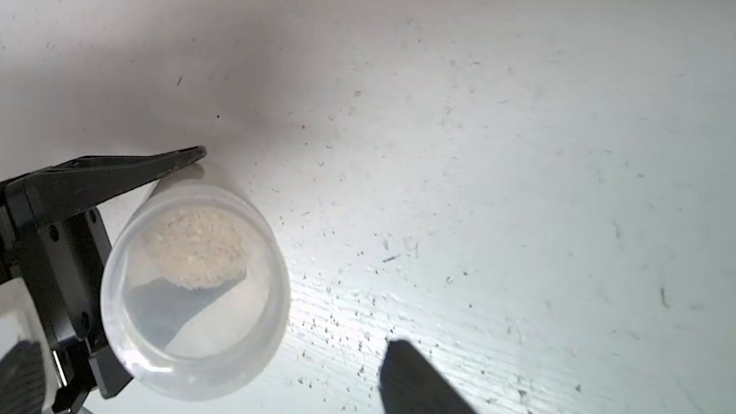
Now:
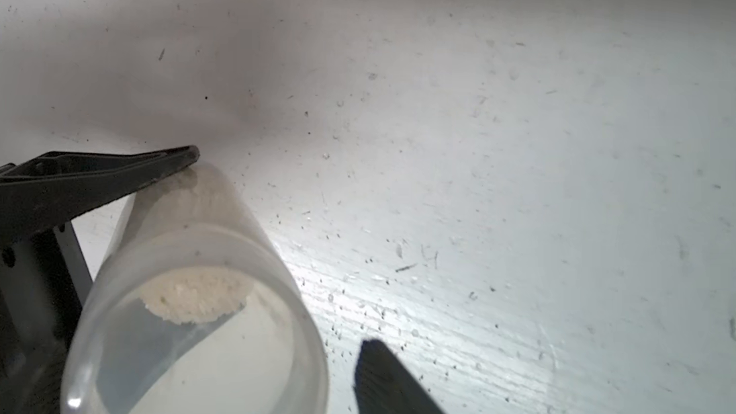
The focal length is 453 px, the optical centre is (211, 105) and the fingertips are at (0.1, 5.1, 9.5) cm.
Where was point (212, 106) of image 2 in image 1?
[223, 122]
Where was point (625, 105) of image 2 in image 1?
[564, 111]
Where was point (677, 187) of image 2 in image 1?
[610, 178]
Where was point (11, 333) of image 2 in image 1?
[55, 293]
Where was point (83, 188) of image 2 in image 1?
[112, 177]
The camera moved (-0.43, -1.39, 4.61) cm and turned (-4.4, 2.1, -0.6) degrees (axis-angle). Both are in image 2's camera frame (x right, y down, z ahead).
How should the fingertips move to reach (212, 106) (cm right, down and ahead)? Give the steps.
In image 1: (223, 122)
Lens distortion: small
Corrected for the turn = (223, 122) rotated by (4.4, -2.1, 0.6) degrees = (206, 87)
Parallax in y = 87 − 106 = -19 px
Pixels from centre = 87 − 105 = -18 px
Depth = (focal length × move down − pixels from centre × move ahead) / parallax = (453 × (-1.39) − (-18) × 4.61) / (-19) = (-629.67 − (-82.98)) / (-19) = -546.69 / (-19) = 28.8 cm
Right of the camera = (x − centre x) × depth / focal length = (212 − 211) × 28.8 / 453 = 0.1 cm
Down from the camera = (y − centre y) × depth / focal length = (106 − 105) × 28.8 / 453 = 0.1 cm
From the fingertips = (right, down, depth) − fingertips = (0.1, 0.1, 28.8) − (0.1, 5.1, 9.5) = (0.0, -5.0, 19.3) cm
Would the fingertips close on that exact spot? no
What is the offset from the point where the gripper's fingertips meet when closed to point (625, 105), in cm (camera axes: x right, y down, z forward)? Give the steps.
In image 1: (564, 111)
Lens distortion: small
Corrected for the turn = (564, 111) rotated by (4.4, -2.1, 0.6) degrees = (539, 80)
Parallax in x = 539 − 625 = -86 px
Pixels from centre = 539 − 211 = 328 px
Depth = (focal length × move right − pixels from centre × move ahead) / parallax = (453 × (-0.43) − 328 × 4.61) / (-86) = (-194.79 − 1512.08) / (-86) = -1706.87 / (-86) = 19.8 cm
Right of the camera = (x − centre x) × depth / focal length = (625 − 211) × 19.8 / 453 = 18.1 cm
Down from the camera = (y − centre y) × depth / focal length = (105 − 105) × 19.8 / 453 = 0.0 cm
From the fingertips = (right, down, depth) − fingertips = (18.1, 0.0, 19.8) − (0.1, 5.1, 9.5) = (18.0, -5.1, 10.3) cm
Would the fingertips close on that exact spot? no
